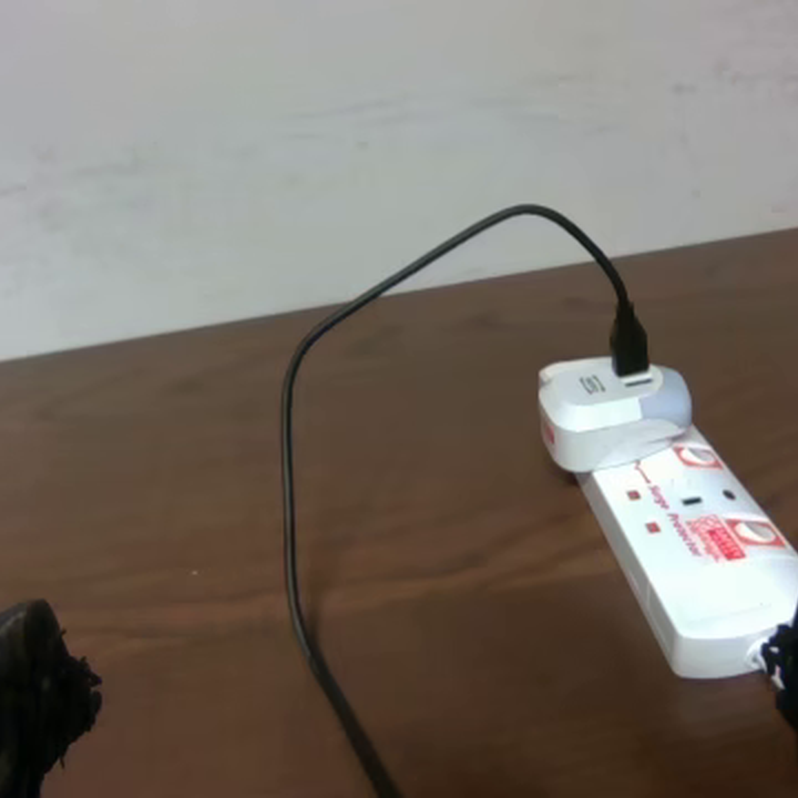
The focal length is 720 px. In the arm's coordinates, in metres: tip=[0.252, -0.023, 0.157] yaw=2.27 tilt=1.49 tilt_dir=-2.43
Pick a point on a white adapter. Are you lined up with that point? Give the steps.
White adapter: at (610, 417)
Going straight down, the gripper lands: below the picture
Error right in the picture: about 0.075 m
Error up in the picture: about 0.219 m
Picture right, in the arm's axes = (cos(yaw), sin(yaw)) = (cos(2.27), sin(2.27)) = (-0.644, 0.765)
Picture up, in the arm's axes = (-sin(yaw), cos(yaw)) = (-0.765, -0.644)
Move = error right * picture right + error up * picture up = 0.075 * (-0.644, 0.765) + 0.219 * (-0.765, -0.644) = (-0.216, -0.084) m
Goal = tip + move = (0.252, -0.023) + (-0.216, -0.084) = (0.036, -0.107) m
Distance to move = sqrt((-0.216)^2 + (-0.084)^2) = 0.232 m
Lined up (within 0.02 m)? 0.232 >= 0.02, so no
